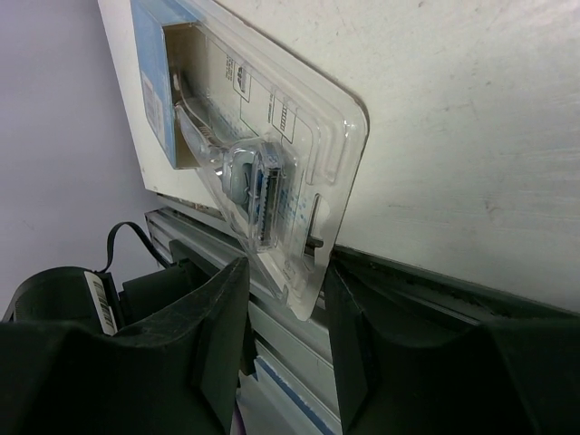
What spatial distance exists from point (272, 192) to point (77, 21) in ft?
1.707

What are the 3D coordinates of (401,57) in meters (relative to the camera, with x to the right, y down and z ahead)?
(0.026, -0.037, 0.082)

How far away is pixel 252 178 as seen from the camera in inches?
5.80

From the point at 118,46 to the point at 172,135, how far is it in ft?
0.945

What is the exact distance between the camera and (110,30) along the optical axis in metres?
0.433

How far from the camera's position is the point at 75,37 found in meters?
0.492

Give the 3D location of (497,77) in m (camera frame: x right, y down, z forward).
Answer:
(0.038, -0.026, 0.065)

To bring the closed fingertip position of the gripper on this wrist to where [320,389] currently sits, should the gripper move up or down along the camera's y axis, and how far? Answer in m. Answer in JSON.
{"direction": "down", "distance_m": 0.065}

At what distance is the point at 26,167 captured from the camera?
47.9 centimetres

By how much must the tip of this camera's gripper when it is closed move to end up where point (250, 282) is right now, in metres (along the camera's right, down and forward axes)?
(-0.020, 0.022, 0.071)

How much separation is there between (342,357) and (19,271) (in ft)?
1.804

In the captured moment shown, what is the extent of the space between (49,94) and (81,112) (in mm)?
43

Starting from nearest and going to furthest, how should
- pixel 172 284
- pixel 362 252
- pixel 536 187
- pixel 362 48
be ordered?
pixel 536 187 < pixel 362 48 < pixel 362 252 < pixel 172 284

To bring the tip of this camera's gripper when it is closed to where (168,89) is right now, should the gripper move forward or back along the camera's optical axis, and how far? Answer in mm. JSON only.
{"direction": "forward", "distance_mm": 40}

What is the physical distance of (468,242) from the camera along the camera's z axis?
0.079 meters

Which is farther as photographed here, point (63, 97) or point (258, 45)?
point (63, 97)

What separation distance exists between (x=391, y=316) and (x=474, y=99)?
1.97 inches

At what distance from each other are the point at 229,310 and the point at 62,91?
0.527 metres

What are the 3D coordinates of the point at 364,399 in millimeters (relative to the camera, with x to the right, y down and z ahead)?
(15, 35, 67)

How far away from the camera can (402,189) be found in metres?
0.092

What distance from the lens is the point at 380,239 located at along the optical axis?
0.105 metres

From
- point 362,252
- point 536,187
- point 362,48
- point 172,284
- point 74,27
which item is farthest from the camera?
point 74,27

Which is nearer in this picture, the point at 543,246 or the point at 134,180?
the point at 543,246

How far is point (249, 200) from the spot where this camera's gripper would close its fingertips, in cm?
3.0

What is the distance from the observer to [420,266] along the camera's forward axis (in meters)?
0.094

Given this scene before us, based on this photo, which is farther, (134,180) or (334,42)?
(134,180)

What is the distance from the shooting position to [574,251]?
6.1cm
